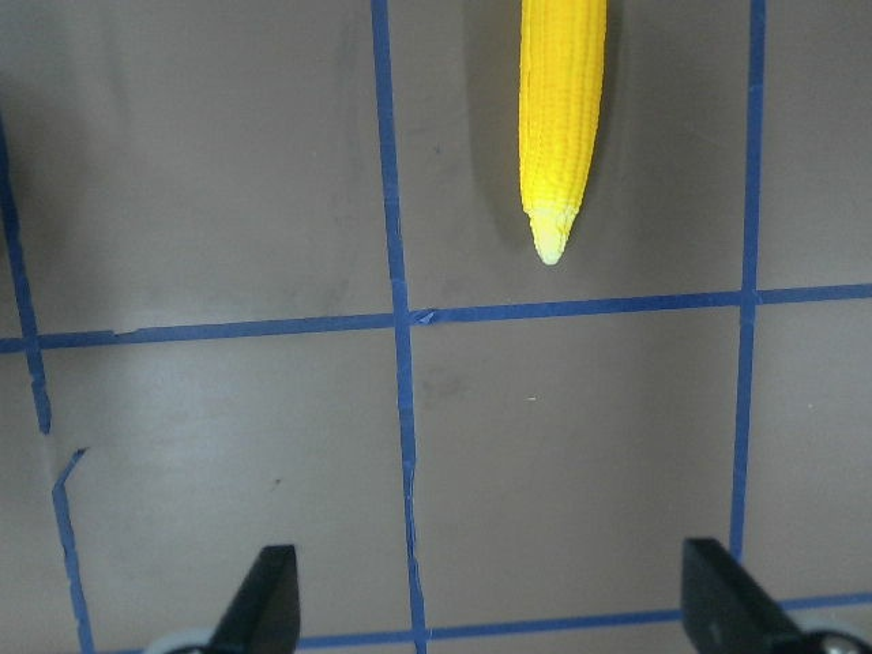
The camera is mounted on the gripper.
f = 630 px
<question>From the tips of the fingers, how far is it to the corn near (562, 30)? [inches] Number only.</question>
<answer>12.0</answer>
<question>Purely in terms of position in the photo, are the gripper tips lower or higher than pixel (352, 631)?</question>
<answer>higher</answer>
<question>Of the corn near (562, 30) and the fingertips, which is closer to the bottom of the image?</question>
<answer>the fingertips</answer>
